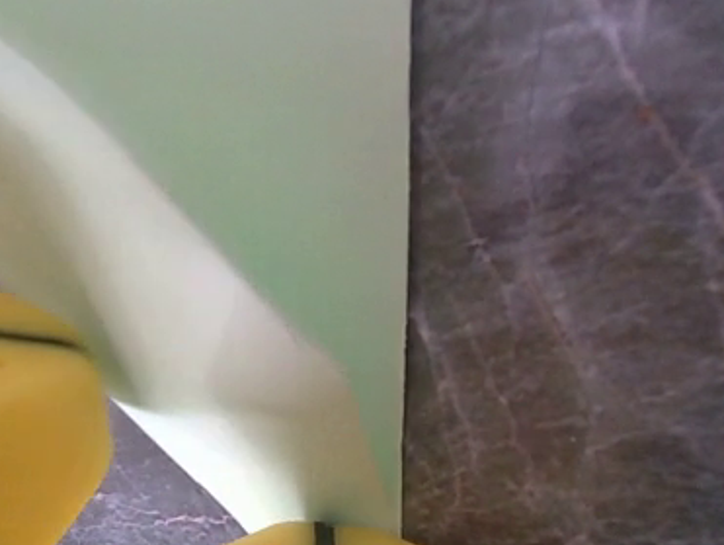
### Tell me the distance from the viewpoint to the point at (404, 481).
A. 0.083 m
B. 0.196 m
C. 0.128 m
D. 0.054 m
A

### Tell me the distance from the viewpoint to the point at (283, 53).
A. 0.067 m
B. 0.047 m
A

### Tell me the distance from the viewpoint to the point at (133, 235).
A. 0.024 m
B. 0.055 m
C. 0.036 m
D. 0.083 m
D

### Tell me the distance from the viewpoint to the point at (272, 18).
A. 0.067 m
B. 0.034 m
A

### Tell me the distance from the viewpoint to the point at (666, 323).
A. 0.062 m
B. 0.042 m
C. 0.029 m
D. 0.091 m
A

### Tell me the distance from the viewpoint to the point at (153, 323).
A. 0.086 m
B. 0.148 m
A

